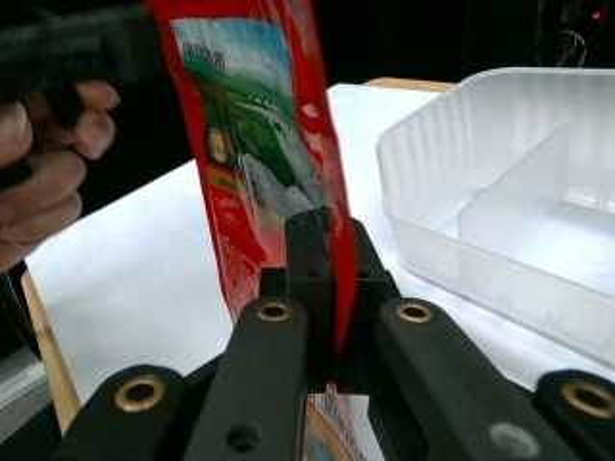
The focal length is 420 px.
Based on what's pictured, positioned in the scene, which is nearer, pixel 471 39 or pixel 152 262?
pixel 152 262

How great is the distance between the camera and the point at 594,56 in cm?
161.4

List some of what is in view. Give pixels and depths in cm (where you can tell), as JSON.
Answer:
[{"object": "tray", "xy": [492, 81], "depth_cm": 30.2}, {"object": "pouch", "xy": [252, 97]}]

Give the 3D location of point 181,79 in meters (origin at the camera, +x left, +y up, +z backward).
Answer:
(0.045, 0.054, -0.146)

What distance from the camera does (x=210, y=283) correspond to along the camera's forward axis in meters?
0.330

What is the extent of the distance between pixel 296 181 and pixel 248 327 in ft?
0.141

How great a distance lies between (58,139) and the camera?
182 mm

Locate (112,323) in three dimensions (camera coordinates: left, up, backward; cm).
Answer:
(15.3, -7.3, -31.7)

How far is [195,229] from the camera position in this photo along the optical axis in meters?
0.402

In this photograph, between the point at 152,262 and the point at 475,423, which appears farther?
the point at 152,262

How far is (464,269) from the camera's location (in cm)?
24.1

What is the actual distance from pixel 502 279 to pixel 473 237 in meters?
0.030

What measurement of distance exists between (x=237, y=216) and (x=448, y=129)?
0.204 metres

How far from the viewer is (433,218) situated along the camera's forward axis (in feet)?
1.036

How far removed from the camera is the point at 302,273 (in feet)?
0.271

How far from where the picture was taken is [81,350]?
0.300 metres

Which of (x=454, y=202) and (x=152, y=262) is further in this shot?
(x=152, y=262)

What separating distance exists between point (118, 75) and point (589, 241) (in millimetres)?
288
